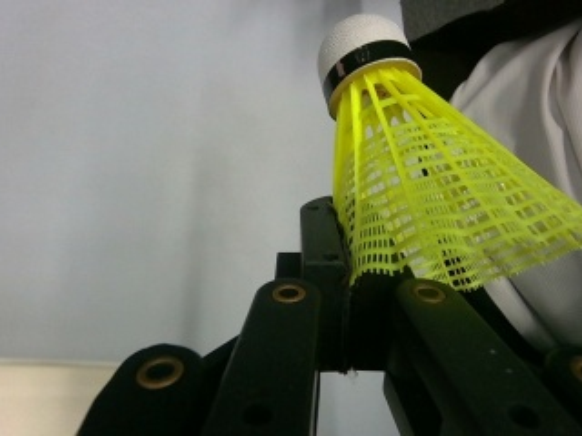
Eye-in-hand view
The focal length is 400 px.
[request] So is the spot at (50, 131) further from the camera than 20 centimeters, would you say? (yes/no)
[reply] yes
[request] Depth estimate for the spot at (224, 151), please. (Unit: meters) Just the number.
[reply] 0.351
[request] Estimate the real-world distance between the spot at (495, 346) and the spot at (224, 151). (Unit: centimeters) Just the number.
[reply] 31.5
